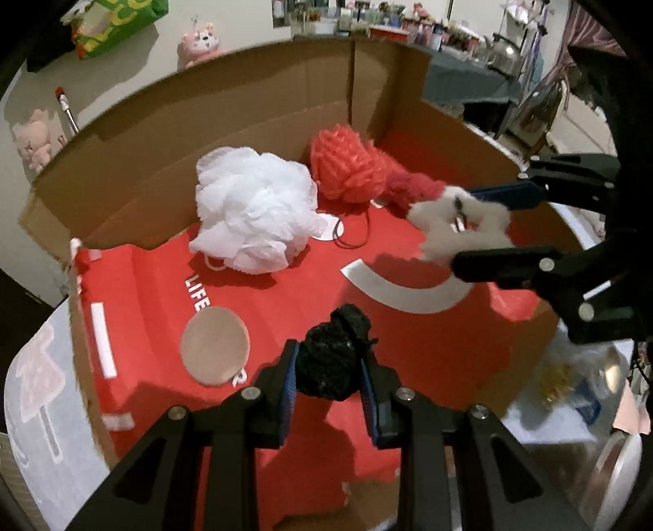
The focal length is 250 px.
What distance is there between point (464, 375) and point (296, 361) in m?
0.126

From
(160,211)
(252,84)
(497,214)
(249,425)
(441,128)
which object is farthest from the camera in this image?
(441,128)

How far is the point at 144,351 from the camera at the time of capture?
135 mm

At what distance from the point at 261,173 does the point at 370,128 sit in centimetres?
16.6

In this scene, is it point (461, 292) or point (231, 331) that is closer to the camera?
point (231, 331)

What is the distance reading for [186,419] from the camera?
0.195 feet

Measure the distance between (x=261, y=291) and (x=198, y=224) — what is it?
0.100 meters

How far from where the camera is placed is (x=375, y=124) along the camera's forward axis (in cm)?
23.8

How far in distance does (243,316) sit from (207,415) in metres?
0.108

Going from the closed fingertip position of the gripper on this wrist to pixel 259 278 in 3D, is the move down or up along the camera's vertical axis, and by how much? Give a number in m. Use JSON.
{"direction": "up", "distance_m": 0.039}

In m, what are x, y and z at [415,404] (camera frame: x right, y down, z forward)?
(0.028, 0.038, 0.069)

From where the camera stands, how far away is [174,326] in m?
0.164

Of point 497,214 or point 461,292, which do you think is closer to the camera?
point 497,214

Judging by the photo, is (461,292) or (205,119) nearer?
(205,119)

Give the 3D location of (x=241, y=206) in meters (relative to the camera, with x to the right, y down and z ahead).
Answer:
(-0.052, -0.047, 0.141)

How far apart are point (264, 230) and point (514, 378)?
19.0 cm

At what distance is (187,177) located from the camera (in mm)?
169

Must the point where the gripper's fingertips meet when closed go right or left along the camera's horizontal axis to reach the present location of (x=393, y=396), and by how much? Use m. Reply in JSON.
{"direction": "right", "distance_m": 0.022}

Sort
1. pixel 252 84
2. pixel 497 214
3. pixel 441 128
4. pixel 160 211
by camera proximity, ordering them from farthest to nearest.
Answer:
pixel 441 128 > pixel 160 211 > pixel 252 84 > pixel 497 214

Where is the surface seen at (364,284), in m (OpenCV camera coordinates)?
(0.027, 0.001, 0.183)

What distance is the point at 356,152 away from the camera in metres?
0.187

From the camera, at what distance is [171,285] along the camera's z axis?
0.594ft

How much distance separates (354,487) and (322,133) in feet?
0.887

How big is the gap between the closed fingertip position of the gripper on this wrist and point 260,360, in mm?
55

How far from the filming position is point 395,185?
0.684 feet

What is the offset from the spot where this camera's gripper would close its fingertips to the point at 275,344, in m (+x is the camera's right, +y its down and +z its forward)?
(-0.035, 0.007, 0.033)

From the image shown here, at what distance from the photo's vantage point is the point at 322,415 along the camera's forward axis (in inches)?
5.61
